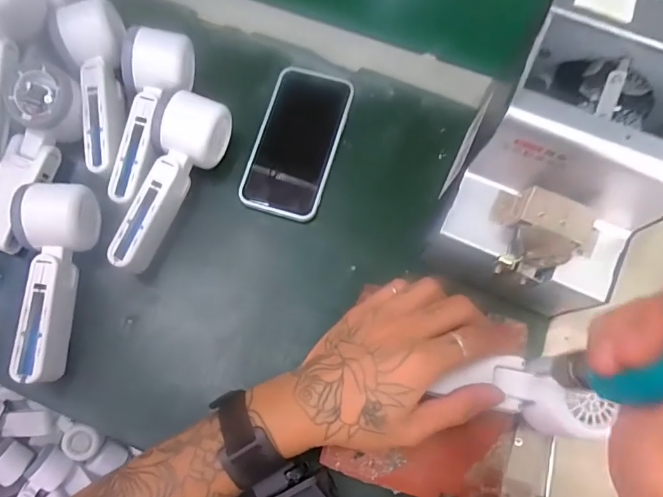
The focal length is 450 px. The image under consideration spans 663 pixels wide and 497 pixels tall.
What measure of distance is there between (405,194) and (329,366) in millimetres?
195

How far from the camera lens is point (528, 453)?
0.361 m

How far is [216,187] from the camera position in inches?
15.89

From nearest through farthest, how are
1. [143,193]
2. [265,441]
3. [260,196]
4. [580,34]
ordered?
[265,441] < [580,34] < [143,193] < [260,196]

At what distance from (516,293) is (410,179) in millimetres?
137

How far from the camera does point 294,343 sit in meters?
0.382

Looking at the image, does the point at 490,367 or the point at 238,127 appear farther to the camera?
the point at 238,127

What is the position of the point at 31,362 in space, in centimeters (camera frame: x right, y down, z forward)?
(-23.3, 8.9, 32.1)

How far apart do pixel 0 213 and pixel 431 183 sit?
14.56 inches

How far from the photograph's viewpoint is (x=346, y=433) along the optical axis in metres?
0.283

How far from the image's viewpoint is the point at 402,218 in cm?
42.3

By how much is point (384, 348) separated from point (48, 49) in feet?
1.250

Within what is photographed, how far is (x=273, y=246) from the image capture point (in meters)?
0.402

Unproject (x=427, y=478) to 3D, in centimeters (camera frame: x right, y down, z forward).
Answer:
(6.8, 16.6, 31.6)

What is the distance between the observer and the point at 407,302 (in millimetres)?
317

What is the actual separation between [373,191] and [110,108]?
24.6 centimetres

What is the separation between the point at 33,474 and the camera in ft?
1.959

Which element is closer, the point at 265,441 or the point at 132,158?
the point at 265,441

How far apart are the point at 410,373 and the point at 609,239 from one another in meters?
0.174

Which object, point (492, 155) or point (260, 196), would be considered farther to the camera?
point (260, 196)

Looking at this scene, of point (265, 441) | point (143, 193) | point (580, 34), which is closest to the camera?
point (265, 441)

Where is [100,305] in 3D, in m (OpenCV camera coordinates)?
(-0.198, 0.048, 0.363)

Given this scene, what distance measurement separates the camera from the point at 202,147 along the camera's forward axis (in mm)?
379
